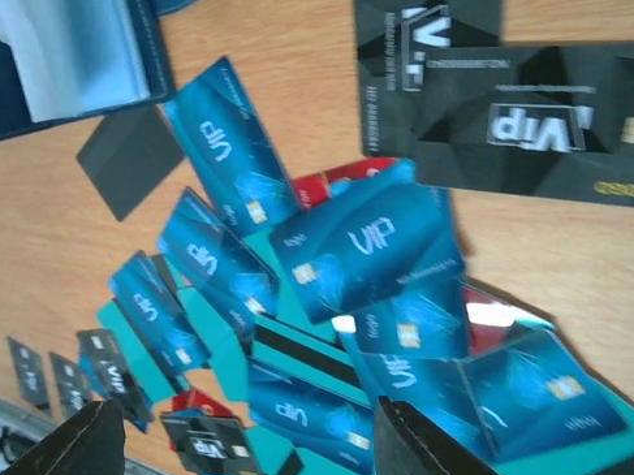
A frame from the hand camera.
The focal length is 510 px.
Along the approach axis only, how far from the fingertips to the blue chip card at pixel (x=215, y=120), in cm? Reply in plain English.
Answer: Only counting the approach direction, the blue chip card at pixel (x=215, y=120) is forward of the fingertip plane by 19.4 centimeters.
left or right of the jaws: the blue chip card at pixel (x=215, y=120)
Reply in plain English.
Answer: With respect to the fingers, the blue chip card at pixel (x=215, y=120) is located on the left.
